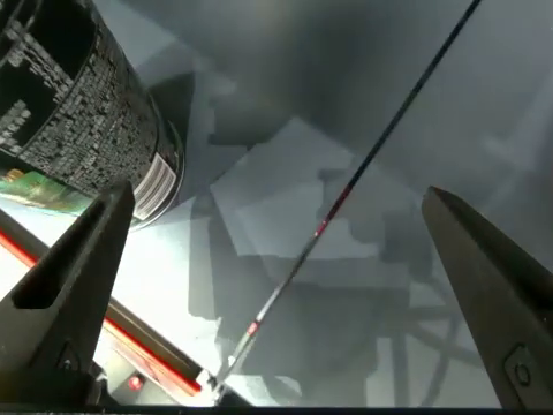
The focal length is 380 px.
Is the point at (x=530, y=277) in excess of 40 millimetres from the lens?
Yes.

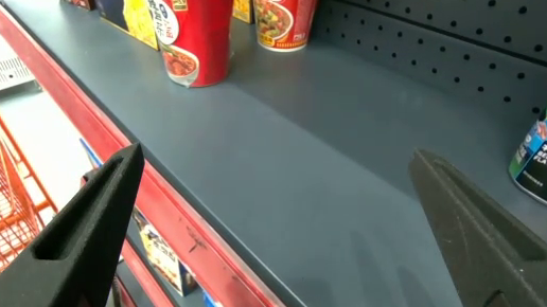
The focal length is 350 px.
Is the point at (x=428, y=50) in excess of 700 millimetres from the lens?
No.

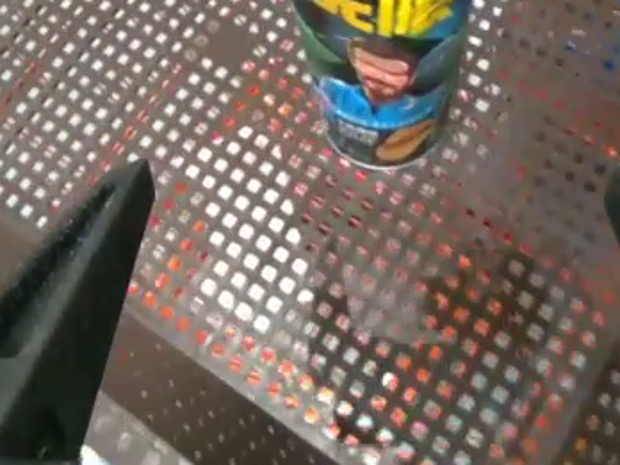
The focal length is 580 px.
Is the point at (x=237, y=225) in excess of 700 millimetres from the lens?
No.

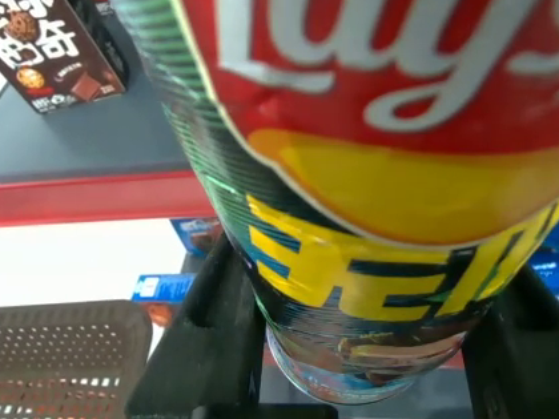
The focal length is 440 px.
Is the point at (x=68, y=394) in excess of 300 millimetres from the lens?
Yes.

